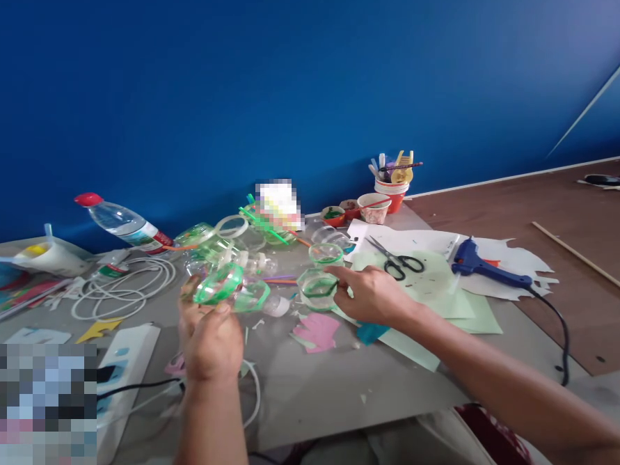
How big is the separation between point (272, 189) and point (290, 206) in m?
0.061

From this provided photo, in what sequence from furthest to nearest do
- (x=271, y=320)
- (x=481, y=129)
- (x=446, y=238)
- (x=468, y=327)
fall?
(x=481, y=129), (x=446, y=238), (x=271, y=320), (x=468, y=327)

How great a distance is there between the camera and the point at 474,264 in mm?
365

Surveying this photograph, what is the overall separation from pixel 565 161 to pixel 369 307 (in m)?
0.804

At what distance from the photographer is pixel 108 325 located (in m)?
0.426

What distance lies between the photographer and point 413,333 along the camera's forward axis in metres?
0.241

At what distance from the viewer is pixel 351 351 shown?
316 millimetres

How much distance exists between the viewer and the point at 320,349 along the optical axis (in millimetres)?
325

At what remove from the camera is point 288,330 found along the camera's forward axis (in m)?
0.357

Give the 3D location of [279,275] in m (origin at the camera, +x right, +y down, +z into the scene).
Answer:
(-0.059, 0.113, 0.438)

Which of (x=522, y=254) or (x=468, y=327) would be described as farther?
(x=522, y=254)

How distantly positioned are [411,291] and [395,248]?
118 mm

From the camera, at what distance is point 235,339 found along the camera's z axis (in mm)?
266

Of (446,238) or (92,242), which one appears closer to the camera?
(446,238)

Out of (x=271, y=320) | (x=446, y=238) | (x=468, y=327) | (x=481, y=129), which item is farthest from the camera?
(x=481, y=129)

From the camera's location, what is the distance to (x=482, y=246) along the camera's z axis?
0.415m

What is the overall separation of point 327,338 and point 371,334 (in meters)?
0.067

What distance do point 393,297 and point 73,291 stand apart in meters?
0.673

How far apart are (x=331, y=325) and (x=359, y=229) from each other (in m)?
0.266

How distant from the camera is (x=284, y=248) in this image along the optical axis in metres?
0.507

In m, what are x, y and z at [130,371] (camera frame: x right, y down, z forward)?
(-0.254, 0.261, 0.329)

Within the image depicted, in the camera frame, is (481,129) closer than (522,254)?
No

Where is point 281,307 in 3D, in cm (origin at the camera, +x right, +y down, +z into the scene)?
(-3.7, 13.0, 29.2)
